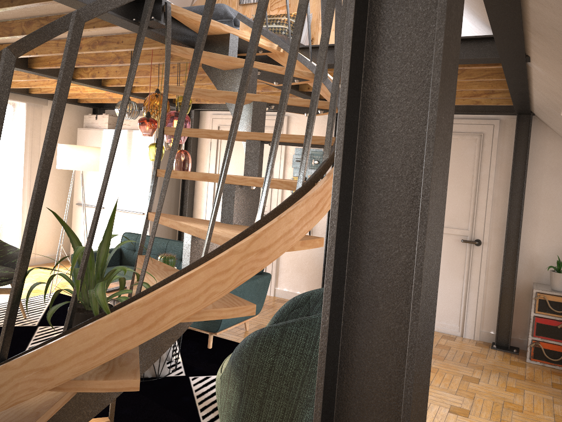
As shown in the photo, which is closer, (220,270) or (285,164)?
(220,270)

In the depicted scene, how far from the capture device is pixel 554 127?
4.53 m

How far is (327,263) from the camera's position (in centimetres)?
70

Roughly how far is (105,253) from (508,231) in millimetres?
4280

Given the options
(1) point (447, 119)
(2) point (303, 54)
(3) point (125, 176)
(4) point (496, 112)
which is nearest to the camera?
(1) point (447, 119)

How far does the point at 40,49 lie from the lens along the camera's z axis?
387cm

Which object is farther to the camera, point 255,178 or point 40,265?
point 40,265

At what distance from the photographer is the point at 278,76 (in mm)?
3096

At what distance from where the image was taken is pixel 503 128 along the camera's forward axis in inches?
197

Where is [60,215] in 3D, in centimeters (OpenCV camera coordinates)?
(-329, 38, 725)

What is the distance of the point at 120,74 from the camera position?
183 inches

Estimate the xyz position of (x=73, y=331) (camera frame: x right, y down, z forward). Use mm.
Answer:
(-682, 461, 1596)

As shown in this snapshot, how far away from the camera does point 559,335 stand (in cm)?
443

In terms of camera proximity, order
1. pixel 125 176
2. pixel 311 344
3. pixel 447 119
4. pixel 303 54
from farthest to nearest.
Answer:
pixel 125 176 → pixel 303 54 → pixel 311 344 → pixel 447 119

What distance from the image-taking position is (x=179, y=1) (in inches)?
260

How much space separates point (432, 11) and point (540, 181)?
188 inches

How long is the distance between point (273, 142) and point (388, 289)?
1.22 metres

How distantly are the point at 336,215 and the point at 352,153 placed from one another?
101mm

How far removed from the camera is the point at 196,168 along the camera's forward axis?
6.83m

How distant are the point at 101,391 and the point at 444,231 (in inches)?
172

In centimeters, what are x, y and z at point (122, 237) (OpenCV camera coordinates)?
(-180, 54, 554)

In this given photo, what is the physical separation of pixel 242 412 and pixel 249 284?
1.91 meters

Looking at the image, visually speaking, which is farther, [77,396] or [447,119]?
[77,396]
